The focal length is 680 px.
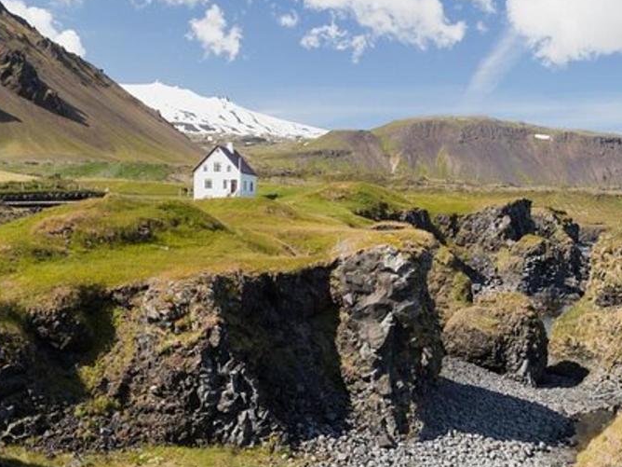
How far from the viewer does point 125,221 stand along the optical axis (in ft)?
151

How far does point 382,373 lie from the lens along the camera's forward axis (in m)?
40.7

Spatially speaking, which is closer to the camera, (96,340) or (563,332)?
(96,340)

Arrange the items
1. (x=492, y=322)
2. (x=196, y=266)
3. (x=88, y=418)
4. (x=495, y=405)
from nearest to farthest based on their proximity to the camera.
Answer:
1. (x=88, y=418)
2. (x=196, y=266)
3. (x=495, y=405)
4. (x=492, y=322)

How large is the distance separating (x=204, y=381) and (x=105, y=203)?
1767 centimetres

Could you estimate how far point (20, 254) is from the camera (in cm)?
4006

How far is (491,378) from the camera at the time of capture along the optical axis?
54250mm

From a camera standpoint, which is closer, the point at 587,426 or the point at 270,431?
the point at 270,431

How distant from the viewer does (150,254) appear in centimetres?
4306

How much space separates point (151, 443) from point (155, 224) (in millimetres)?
17261

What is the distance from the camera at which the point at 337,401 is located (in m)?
40.8

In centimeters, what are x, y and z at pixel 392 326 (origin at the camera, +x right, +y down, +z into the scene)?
(505, 577, 4135)

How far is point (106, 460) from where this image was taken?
3188 centimetres

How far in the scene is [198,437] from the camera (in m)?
34.8

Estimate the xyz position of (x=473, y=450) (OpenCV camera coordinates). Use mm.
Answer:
(9629, 12878, 39005)

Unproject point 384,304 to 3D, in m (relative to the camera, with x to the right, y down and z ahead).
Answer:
(4.58, 4.43, 41.83)

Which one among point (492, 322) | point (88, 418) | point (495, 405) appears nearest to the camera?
point (88, 418)

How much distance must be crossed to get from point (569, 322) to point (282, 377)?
118 ft

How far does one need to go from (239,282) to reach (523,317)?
2885 cm

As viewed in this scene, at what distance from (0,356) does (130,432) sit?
7.07 meters

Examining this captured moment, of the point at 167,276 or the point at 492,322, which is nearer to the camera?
the point at 167,276

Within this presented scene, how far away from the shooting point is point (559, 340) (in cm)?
6312

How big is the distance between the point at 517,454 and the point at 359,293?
1374cm
